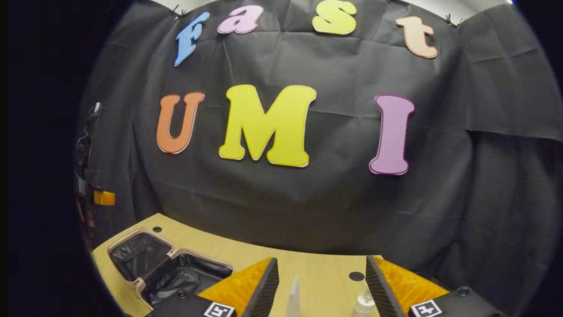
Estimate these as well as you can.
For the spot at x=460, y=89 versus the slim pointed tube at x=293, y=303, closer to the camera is the slim pointed tube at x=293, y=303.
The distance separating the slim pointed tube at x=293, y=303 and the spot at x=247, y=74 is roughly 88.2 centimetres.
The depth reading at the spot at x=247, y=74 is 81.8 centimetres.
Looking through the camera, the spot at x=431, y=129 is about 70.8 centimetres away.
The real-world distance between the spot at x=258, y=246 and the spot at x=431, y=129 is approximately 90.8 centimetres.
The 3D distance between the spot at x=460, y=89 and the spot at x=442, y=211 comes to 66.7 centimetres.
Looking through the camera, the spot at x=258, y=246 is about 82.5 centimetres away.
